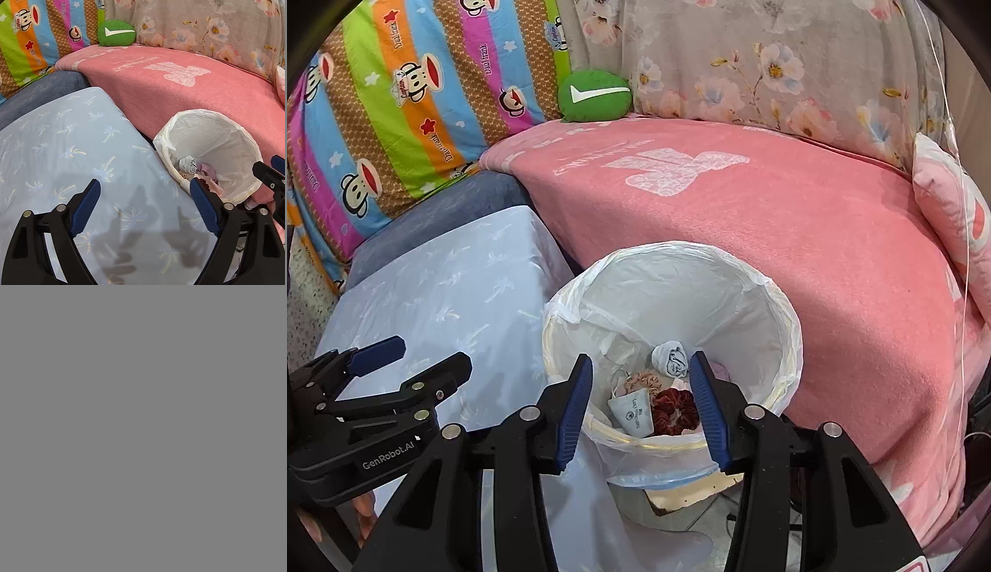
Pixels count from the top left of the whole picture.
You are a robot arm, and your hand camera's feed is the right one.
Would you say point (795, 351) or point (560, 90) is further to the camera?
point (560, 90)

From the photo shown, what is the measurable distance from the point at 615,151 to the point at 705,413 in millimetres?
653

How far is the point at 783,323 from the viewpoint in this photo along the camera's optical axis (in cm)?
24.0

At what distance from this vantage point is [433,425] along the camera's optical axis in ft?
0.25

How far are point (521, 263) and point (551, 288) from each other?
6.6 centimetres

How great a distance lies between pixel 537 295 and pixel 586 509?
0.25 metres

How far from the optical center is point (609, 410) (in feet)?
1.20

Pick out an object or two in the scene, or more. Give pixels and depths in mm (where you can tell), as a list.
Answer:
- pinkish scrunchie (641, 381): 407 mm
- small grey pouch (633, 411): 344 mm
- dark red scrunchie (677, 409): 351 mm
- light blue cloth-covered table (432, 308): 324 mm
- thin white cord (954, 146)
- pink pillow (947, 203)

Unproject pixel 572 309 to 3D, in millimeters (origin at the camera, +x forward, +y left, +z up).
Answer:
(285, 73, -15)

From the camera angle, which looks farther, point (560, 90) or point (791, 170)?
point (560, 90)

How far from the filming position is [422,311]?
0.32 m

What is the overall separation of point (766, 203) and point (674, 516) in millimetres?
873

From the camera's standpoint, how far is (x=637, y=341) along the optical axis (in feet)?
1.39

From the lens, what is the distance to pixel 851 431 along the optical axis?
9.43 inches

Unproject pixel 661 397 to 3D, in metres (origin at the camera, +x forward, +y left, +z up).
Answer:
(0.361, -0.029, -0.141)

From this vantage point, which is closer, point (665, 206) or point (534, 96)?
point (665, 206)

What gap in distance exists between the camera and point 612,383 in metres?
0.40

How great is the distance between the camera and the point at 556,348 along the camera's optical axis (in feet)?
0.82
